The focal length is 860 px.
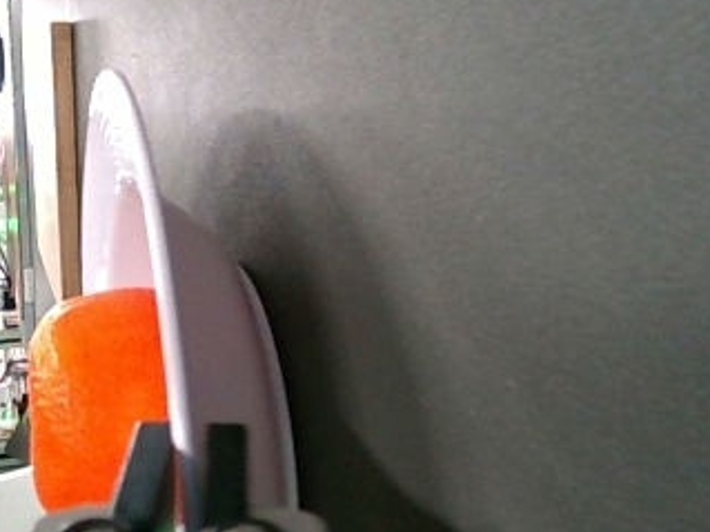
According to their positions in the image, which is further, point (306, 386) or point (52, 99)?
point (52, 99)

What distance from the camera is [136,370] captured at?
0.672 ft

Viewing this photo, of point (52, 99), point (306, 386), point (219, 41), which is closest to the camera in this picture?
point (306, 386)

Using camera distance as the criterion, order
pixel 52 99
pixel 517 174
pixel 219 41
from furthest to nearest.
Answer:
pixel 52 99 > pixel 219 41 > pixel 517 174

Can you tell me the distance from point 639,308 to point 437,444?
0.181 ft

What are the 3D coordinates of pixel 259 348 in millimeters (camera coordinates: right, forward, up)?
(-21, 189, -18)

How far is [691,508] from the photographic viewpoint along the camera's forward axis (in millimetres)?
100

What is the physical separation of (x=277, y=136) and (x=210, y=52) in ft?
0.213

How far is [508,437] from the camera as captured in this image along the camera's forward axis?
0.130 metres

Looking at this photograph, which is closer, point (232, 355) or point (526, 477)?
point (526, 477)

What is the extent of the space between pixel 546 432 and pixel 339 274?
68 millimetres

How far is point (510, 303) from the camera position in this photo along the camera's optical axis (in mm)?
126

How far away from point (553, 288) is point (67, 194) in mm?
580

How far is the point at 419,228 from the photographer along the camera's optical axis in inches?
5.82

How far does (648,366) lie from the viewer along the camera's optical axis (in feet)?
0.338

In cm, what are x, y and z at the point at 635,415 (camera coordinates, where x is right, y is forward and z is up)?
(3.2, 10.6, -1.7)

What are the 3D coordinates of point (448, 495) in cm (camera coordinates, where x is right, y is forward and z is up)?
(1.5, 14.8, -3.7)

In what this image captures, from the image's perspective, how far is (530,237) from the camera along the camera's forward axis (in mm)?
120

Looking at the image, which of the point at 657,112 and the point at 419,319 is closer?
the point at 657,112

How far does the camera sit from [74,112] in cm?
62.3

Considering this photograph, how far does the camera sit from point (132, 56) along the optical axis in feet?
1.249

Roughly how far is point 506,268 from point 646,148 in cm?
3.2
